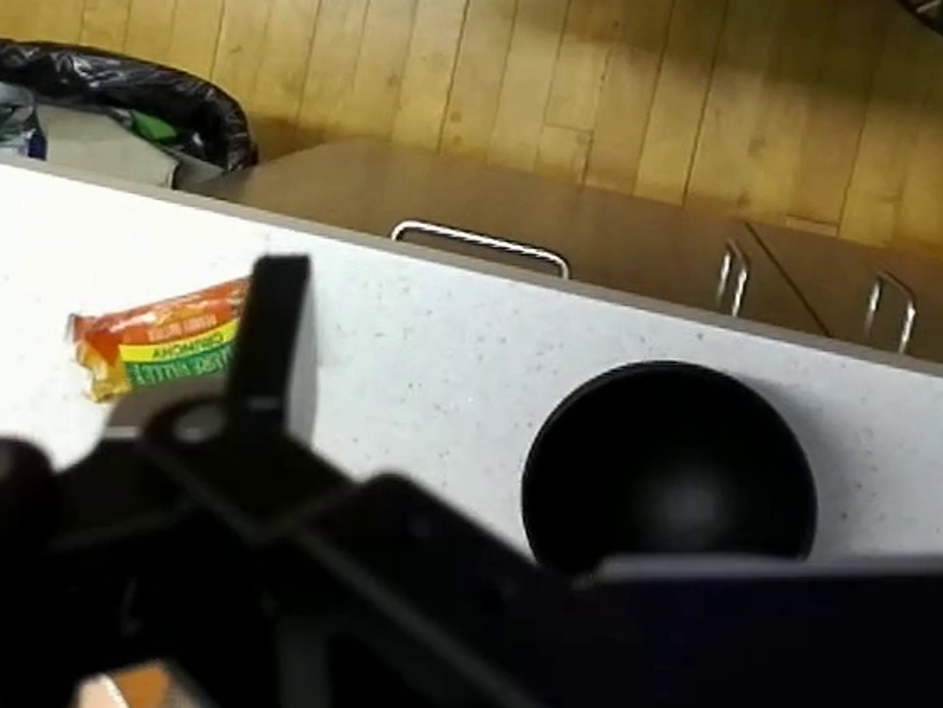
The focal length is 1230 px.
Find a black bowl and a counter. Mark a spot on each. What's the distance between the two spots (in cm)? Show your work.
Black bowl: pixel (663, 461), depth ≈ 57.7 cm
Counter: pixel (419, 327), depth ≈ 59.8 cm
Difference in the image plane ≈ 12.9 cm
Depth difference = 59.8 - 57.7 = 2.1 cm
Total distance = √(difference in the image plane² + depth difference²) = √(12.9² + 2.1²) = 13.1 cm
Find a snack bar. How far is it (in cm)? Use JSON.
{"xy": [167, 347], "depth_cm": 59.3}
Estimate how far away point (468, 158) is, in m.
1.506
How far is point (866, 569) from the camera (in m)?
0.098
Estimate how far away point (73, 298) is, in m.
0.625
